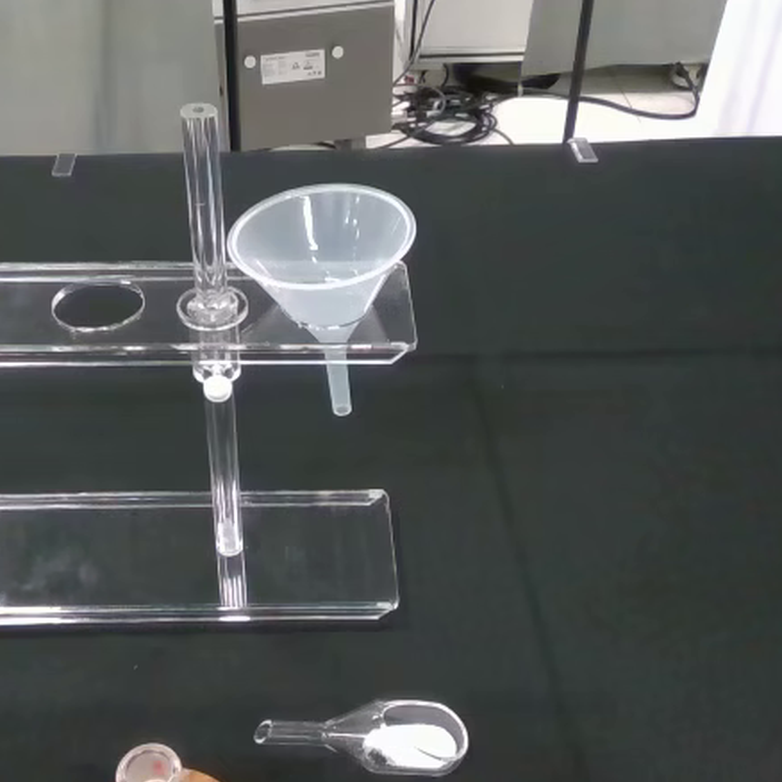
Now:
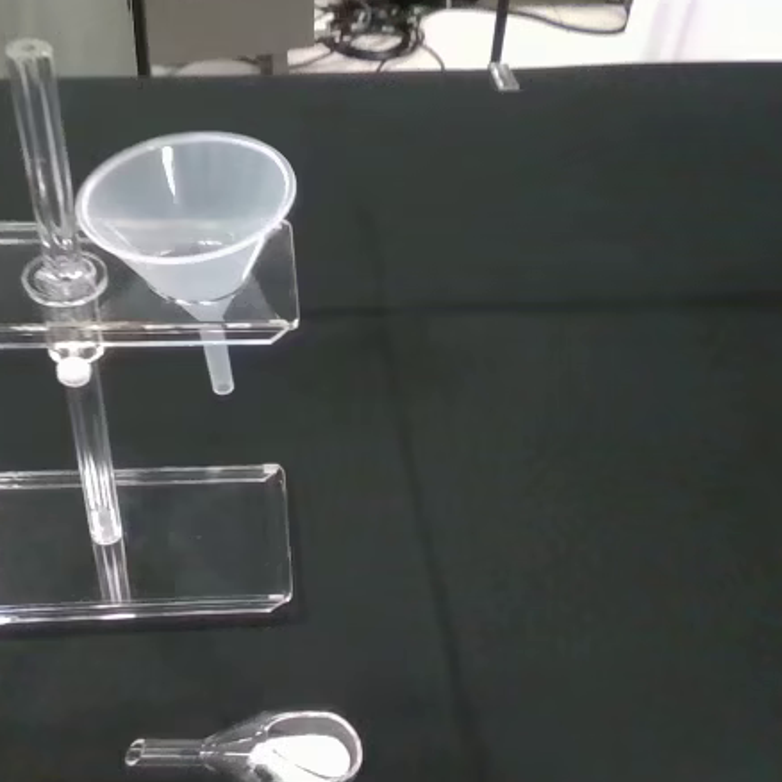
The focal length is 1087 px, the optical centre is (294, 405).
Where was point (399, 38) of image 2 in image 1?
[472, 123]
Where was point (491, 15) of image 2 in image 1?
[563, 101]
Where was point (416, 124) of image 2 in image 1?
[501, 192]
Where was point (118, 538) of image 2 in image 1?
[239, 550]
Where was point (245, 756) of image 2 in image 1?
[362, 738]
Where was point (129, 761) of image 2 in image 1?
[257, 739]
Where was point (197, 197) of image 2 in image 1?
[328, 238]
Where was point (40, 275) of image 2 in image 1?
[191, 305]
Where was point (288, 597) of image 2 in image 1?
[394, 605]
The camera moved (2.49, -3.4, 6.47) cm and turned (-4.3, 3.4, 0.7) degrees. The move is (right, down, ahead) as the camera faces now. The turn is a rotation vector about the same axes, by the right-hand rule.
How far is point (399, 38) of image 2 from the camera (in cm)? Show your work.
Same point in image 1: (472, 123)
Lens distortion: small
With the camera's turn undone = (472, 123) rotated by (4.3, -3.4, -0.7) degrees = (406, 35)
Disparity in x = 406 − 399 = 7 px, too small to triangulate
Depth by eye ≈ 254.6 cm
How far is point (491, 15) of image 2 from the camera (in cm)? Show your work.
Same point in image 1: (563, 101)
Lens distortion: small
With the camera's turn undone = (563, 101) rotated by (4.3, -3.4, -0.7) degrees = (497, 13)
Disparity in x = 497 − 491 = 6 px, too small to triangulate
Depth by eye ≈ 265.7 cm
